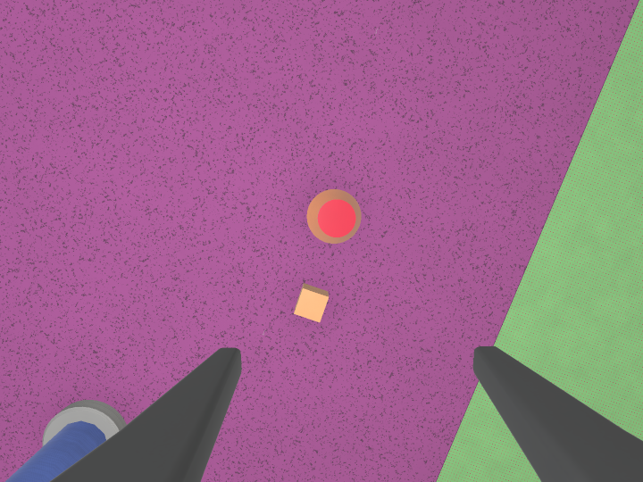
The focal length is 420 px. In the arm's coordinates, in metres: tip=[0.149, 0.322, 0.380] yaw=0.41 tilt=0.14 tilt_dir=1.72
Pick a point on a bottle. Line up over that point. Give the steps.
Bottle: pixel (334, 216)
Going straight down, the gripper lands at: (324, 240)
Gap right in the picture ≈ 0.005 m
Gap up in the picture ≈ 0.032 m
Picture right, in the arm's axes = (cos(yaw), sin(yaw)) = (cos(0.41), sin(0.41)) = (0.917, 0.399)
Picture up, in the arm's axes = (-sin(yaw), cos(yaw)) = (-0.399, 0.917)
Move = gap right × picture right + gap up × picture up = 0.005 × (0.917, 0.399) + 0.032 × (-0.399, 0.917) = (-0.008, 0.031) m
Goal = tip + move = (0.149, 0.322) + (-0.008, 0.031) = (0.141, 0.353) m
Length of the move = √((-0.008)² + 0.031²) = 0.032 m
Lined up before moving (within 0.02 m)? 0.032 ≥ 0.02, so no
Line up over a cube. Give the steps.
Cube: pixel (311, 303)
Going straight down, the gripper lands at: (324, 240)
Gap right in the picture ≈ -0.015 m
Gap up in the picture ≈ -0.065 m
Picture right, in the arm's axes = (cos(yaw), sin(yaw)) = (cos(0.41), sin(0.41)) = (0.917, 0.399)
Picture up, in the arm's axes = (-sin(yaw), cos(yaw)) = (-0.399, 0.917)
Move = gap right × picture right + gap up × picture up = -0.015 × (0.917, 0.399) + (-0.065) × (-0.399, 0.917) = (0.012, -0.066) m
Goal = tip + move = (0.149, 0.322) + (0.012, -0.066) = (0.161, 0.256) m
Length of the move = √(0.012² + (-0.066)²) = 0.067 m
Lined up before moving (within 0.02 m)? 0.067 ≥ 0.02, so no
